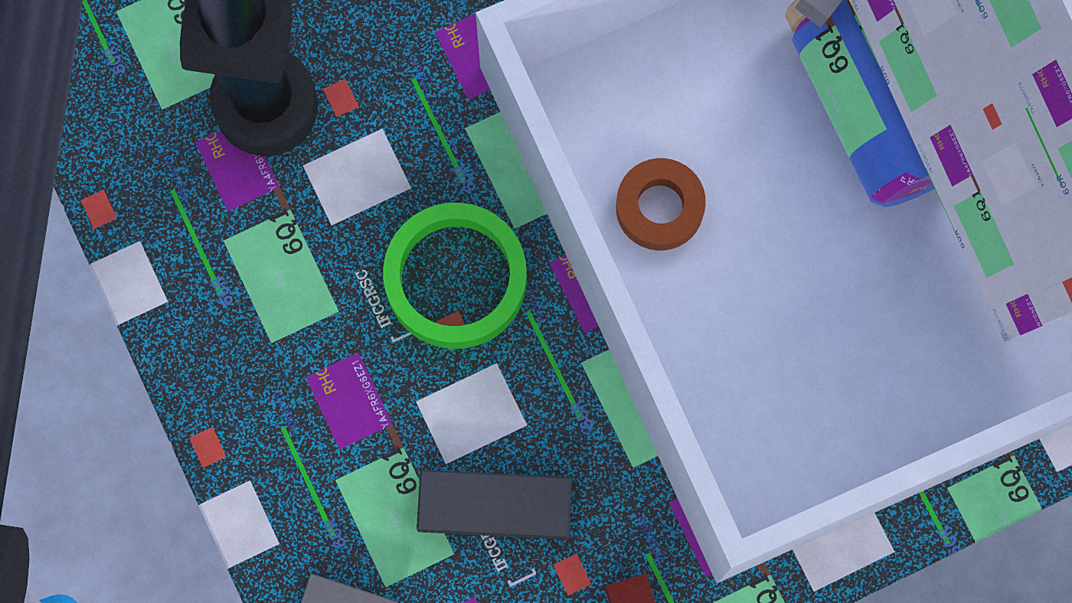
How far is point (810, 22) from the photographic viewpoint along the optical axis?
1.532 metres

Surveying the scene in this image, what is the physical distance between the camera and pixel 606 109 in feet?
5.208

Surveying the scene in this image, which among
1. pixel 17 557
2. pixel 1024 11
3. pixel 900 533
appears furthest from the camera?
pixel 900 533

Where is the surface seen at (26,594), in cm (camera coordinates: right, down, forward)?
(-22.3, 12.8, 98.3)

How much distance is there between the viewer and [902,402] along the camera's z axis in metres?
1.544

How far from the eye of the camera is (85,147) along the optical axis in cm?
158.5

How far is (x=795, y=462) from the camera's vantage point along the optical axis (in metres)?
1.536

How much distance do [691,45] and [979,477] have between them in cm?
36.5

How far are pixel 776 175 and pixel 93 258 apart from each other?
482mm

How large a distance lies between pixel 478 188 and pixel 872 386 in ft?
1.008

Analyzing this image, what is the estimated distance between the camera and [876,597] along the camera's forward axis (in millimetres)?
2178

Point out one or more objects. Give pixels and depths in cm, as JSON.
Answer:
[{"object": "block", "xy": [494, 504], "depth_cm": 151.0}]

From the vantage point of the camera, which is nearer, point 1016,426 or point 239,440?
point 1016,426

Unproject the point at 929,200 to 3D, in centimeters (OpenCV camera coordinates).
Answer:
(27.6, -7.1, 157.4)

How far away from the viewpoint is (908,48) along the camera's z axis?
4.809 ft

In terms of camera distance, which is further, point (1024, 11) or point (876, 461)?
point (876, 461)

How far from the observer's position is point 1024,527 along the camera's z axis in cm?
219.2

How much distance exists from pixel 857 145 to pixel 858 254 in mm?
84
